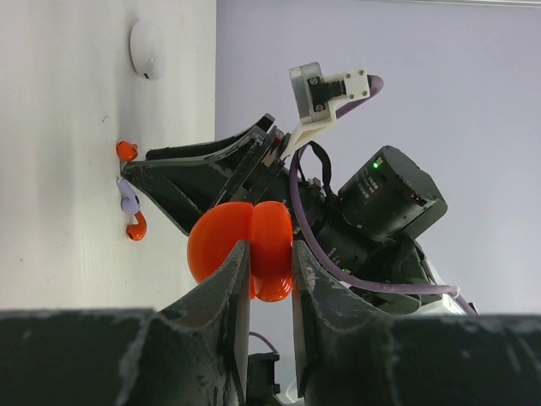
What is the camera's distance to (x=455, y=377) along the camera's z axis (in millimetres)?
30

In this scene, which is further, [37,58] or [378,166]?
[378,166]

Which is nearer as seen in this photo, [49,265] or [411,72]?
[49,265]

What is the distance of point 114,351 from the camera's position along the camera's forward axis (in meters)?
0.032

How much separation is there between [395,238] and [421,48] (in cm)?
68.4

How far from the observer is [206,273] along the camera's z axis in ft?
0.503

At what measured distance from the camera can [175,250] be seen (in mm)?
442

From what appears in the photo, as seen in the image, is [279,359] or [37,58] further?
[279,359]

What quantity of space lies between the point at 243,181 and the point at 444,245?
2.437 ft

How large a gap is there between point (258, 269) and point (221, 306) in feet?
0.207

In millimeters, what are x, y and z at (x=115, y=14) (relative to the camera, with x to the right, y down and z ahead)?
(-117, -143, 252)

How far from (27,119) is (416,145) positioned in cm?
79.3

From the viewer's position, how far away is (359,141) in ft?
2.609

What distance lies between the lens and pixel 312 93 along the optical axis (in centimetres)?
23.4

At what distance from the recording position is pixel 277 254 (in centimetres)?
14.1

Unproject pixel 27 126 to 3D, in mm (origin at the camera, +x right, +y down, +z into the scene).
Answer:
(-119, -37, 163)

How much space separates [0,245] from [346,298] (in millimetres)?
155

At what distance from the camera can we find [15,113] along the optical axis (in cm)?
15.5

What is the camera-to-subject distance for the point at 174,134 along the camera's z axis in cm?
42.2

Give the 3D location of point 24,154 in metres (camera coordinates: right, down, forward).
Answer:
(-0.120, -0.023, 0.163)

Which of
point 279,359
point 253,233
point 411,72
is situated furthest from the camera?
point 411,72

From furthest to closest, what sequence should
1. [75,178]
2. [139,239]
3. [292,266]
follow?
[139,239], [75,178], [292,266]

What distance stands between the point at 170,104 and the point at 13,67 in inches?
9.97
